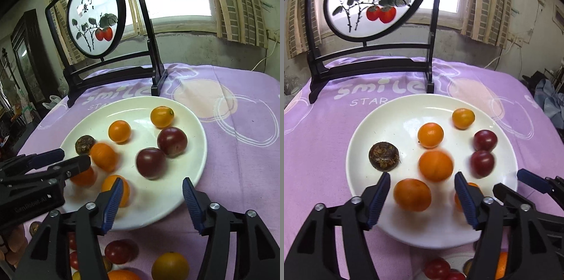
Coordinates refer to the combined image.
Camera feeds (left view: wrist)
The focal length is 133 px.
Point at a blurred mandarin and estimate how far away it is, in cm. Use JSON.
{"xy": [103, 156], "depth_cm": 17.3}
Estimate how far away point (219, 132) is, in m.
0.203
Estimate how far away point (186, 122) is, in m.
0.211
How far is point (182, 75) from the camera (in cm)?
36.0
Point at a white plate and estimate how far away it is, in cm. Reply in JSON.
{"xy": [195, 129], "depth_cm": 18.9}
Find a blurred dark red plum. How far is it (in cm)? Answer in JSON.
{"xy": [150, 162], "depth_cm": 15.1}
